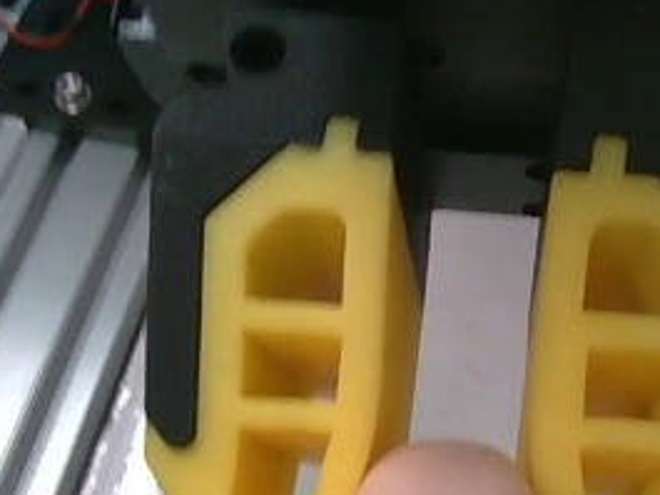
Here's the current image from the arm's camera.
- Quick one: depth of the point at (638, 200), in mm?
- ~97 millimetres
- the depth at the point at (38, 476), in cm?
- ~29.7 centimetres
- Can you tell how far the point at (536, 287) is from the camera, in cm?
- ~10.1 centimetres
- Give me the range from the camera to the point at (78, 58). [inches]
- ~14.9 inches
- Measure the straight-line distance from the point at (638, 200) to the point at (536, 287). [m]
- ~0.014 metres
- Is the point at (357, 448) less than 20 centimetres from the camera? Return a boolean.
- true
